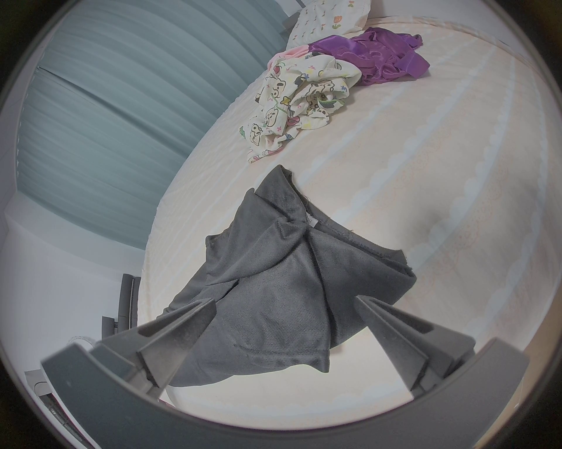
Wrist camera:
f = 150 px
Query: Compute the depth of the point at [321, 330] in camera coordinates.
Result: ~109 mm
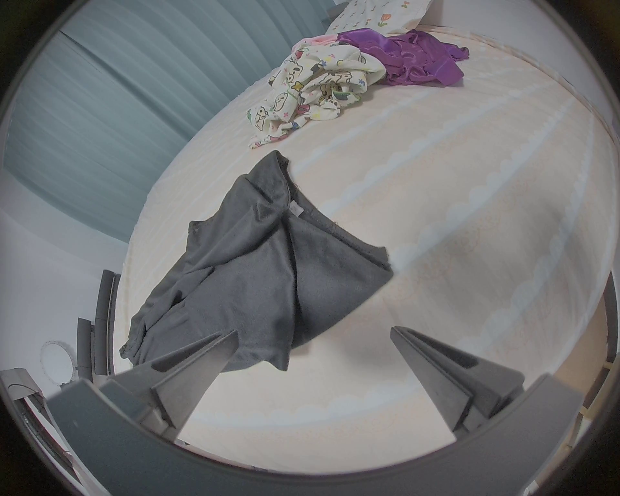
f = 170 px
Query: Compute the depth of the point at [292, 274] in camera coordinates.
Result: ~136 mm
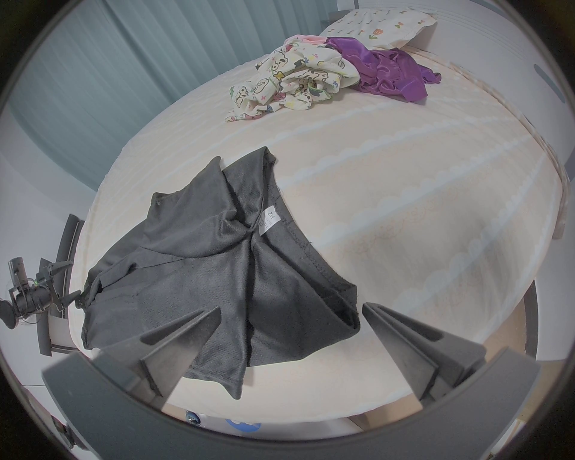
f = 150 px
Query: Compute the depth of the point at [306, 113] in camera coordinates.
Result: ~211 mm
